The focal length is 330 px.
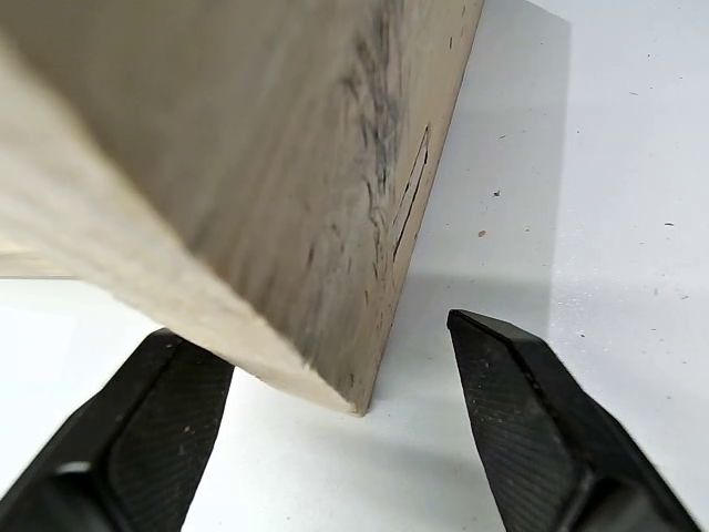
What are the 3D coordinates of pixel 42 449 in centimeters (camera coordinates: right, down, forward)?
(-4.9, 2.5, 5.2)

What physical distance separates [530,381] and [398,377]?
51mm

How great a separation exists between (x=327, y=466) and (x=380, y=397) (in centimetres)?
2.5

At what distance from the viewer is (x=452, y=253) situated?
0.412 ft

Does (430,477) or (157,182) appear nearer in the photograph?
(157,182)

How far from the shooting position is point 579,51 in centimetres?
16.0

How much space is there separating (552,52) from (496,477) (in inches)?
7.59

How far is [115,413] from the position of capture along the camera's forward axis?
0.181ft

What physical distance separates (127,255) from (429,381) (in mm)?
87

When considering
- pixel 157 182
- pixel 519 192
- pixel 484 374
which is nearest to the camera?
pixel 157 182

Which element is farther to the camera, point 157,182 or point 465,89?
point 465,89

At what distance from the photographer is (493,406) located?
73 mm

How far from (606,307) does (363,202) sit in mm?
89

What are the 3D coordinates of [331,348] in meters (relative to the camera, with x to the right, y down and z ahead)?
(-0.004, 0.011, 0.065)

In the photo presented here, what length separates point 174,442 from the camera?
2.57 inches

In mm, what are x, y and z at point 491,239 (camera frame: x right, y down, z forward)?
(51, -19, 125)

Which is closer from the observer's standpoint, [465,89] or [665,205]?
[665,205]

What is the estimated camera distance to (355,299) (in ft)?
0.239

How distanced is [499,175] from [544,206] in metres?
0.022

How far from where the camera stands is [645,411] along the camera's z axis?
92 mm

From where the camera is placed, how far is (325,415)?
0.345 feet

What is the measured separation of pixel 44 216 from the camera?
4.2 centimetres

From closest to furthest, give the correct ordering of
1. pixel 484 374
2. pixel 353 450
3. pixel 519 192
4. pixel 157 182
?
pixel 157 182 → pixel 484 374 → pixel 353 450 → pixel 519 192
